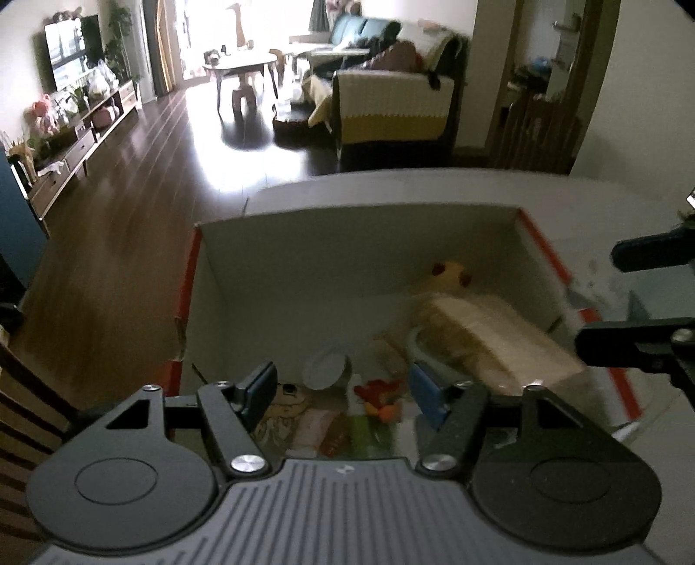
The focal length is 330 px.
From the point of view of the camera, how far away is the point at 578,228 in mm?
431

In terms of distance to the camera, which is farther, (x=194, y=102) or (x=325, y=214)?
(x=194, y=102)

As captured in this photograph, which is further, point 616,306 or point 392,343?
point 616,306

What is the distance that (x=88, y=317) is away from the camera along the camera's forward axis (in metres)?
1.165

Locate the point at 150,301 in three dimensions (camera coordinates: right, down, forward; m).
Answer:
(-0.849, 0.043, 1.253)

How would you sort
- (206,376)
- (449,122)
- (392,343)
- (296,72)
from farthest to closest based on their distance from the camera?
(296,72)
(449,122)
(392,343)
(206,376)

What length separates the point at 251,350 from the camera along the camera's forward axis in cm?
27.7

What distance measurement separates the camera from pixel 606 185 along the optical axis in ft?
1.837

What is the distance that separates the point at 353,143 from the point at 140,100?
3083 mm

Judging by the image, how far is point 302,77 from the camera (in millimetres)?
2222

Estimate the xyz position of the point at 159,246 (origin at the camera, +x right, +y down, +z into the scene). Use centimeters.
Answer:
(-94.2, -23.1, 146.4)

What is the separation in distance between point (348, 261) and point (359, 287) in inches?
1.38

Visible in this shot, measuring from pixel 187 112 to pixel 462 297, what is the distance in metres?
3.501

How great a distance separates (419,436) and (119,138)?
3551mm

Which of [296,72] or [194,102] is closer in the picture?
[296,72]

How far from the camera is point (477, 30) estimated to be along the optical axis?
1.357 metres

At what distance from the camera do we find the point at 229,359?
269 mm

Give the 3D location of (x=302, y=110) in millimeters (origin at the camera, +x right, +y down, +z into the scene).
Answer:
(-328, -1392, 2218)

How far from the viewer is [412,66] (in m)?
1.527

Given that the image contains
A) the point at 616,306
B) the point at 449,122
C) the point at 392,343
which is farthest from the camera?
the point at 449,122

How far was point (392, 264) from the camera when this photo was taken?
291 millimetres

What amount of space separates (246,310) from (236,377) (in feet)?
0.229

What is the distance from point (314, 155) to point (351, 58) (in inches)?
29.99
